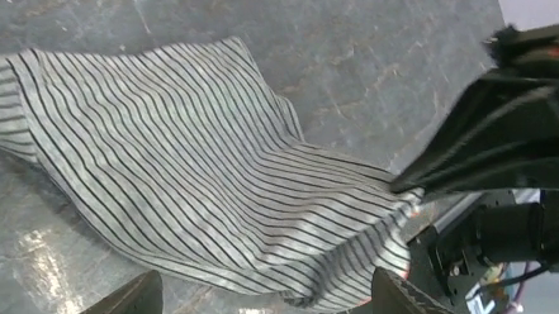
To bring the tool in line with the striped garment located at (171, 146), nudge it left.
The z-distance from the camera to the striped garment located at (171, 146) is 30 cm.
